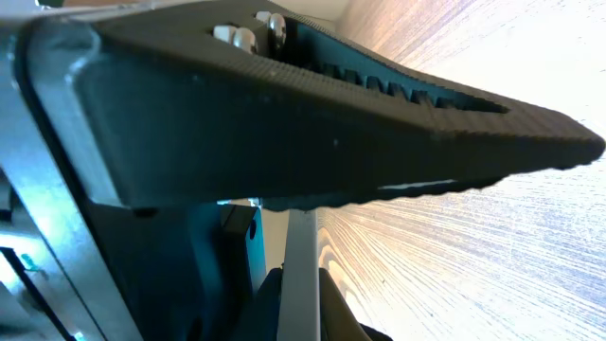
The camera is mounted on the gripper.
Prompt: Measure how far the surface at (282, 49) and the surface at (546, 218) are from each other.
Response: Approx. 20.7 cm.

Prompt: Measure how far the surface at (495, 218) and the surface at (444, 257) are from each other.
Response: Approx. 7.1 cm.

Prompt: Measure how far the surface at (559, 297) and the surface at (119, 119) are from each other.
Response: Approx. 24.0 cm.

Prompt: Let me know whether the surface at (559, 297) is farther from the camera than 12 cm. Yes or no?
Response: Yes.

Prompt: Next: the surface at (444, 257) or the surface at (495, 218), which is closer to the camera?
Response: The surface at (495, 218).

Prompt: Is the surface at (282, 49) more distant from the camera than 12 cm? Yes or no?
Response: No.

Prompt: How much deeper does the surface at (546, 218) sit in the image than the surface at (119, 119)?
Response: Approx. 16.0 cm.

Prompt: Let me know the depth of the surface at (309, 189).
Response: Approx. 4.0 cm.

